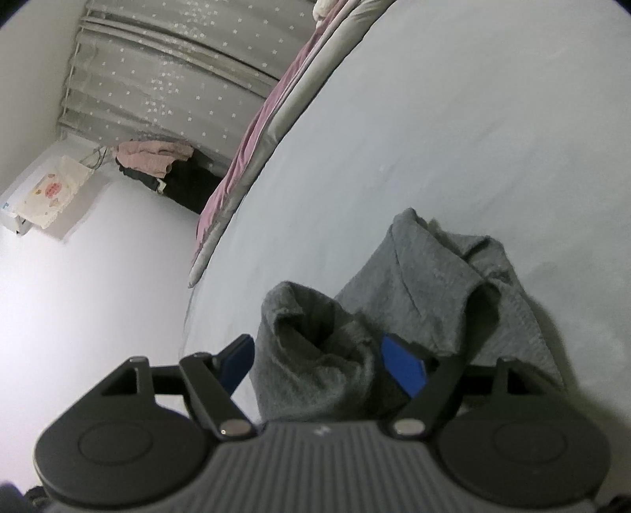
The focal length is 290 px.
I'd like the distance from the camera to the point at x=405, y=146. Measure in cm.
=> Approximately 24.7 cm.
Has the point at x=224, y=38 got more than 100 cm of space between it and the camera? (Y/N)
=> Y.
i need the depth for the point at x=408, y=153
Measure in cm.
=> Approximately 23.8 cm.
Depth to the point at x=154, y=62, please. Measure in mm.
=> Approximately 1685 mm.
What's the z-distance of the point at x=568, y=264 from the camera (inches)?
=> Approximately 3.7 in.
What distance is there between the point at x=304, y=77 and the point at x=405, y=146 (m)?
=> Approximately 0.683 m.
